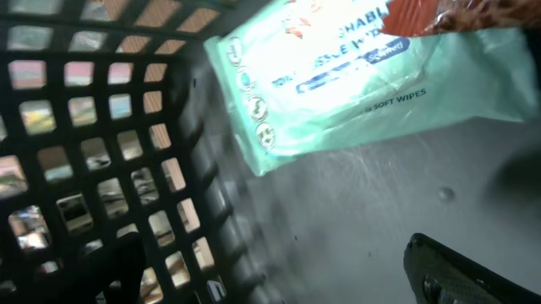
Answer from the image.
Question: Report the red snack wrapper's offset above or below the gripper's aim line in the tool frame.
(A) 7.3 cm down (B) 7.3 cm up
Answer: B

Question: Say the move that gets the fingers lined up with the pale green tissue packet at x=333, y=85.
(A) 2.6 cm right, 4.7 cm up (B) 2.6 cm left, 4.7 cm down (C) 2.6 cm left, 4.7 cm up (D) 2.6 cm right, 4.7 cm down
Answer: A

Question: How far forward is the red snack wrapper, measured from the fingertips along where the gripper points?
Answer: 2.3 cm

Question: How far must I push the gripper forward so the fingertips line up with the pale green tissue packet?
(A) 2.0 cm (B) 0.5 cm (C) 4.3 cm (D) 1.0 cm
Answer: C

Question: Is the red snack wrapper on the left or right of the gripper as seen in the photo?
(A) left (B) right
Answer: B

